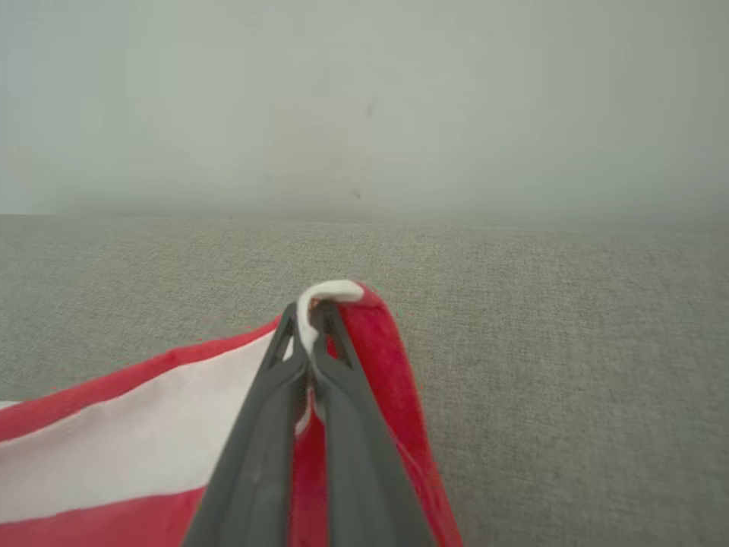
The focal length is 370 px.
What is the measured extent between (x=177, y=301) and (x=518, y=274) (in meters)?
0.16

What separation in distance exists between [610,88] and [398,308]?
0.24m

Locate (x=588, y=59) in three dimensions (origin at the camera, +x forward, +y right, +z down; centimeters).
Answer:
(26.7, 14.7, -14.1)

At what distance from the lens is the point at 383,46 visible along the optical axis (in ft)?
0.94

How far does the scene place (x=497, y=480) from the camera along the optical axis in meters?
0.10

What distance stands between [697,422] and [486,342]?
2.39 inches

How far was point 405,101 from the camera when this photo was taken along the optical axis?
31.2cm

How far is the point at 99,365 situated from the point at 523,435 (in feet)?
0.60

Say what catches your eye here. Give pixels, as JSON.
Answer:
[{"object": "garment", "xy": [102, 434]}]

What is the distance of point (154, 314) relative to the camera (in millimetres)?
182

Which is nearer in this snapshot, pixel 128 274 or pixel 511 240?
pixel 511 240

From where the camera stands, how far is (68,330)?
186 mm

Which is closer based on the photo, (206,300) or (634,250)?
(634,250)

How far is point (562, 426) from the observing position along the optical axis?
4.41 inches

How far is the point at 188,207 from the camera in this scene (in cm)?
45.4

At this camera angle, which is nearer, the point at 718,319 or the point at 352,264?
the point at 718,319

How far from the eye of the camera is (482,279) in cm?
16.2

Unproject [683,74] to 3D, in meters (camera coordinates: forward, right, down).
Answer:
(0.260, 0.204, -0.128)
